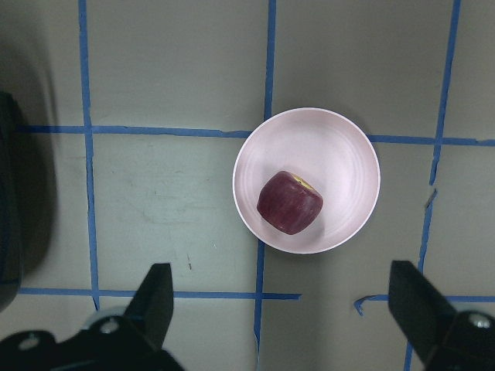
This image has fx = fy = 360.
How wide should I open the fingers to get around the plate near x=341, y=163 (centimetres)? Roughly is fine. 20
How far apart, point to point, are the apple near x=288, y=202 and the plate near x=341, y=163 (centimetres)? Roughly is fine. 12
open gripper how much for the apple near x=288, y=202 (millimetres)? 75
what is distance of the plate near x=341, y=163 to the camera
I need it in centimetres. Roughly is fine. 50
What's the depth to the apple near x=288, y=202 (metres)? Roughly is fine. 0.43
